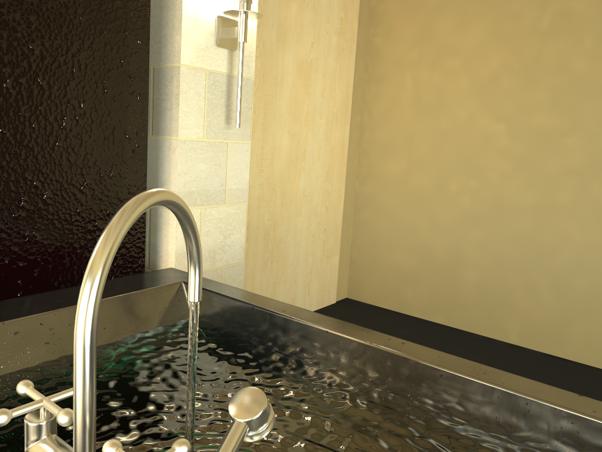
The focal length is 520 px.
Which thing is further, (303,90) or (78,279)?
(303,90)

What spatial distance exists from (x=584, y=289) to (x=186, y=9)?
278 cm

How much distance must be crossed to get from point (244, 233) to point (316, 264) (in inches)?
49.5

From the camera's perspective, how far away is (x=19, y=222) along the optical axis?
1.79 m

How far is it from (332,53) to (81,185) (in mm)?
2211

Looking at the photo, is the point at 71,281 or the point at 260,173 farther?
the point at 260,173

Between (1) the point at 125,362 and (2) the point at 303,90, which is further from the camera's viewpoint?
(2) the point at 303,90

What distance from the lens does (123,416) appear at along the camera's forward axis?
1.16m

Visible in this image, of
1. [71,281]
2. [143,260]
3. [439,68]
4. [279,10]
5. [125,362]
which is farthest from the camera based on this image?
[439,68]

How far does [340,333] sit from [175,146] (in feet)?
4.05

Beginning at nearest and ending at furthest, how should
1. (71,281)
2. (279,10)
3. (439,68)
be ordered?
(71,281), (279,10), (439,68)

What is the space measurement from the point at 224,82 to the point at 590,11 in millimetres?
2241

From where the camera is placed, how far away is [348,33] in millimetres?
3730

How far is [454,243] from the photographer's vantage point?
3.69 metres

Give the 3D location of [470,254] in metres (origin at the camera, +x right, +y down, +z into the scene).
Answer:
(1.18, 0.25, 3.63)

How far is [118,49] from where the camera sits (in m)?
1.99

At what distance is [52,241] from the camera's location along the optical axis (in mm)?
1892

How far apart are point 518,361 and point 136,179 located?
2.52m

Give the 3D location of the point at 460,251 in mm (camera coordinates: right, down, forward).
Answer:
(1123, 232, 3667)

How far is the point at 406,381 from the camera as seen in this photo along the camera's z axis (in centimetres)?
132

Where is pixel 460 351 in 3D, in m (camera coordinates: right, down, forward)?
(1.01, 0.85, 3.31)

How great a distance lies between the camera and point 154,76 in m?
2.32

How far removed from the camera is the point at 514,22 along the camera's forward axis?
3.33 meters
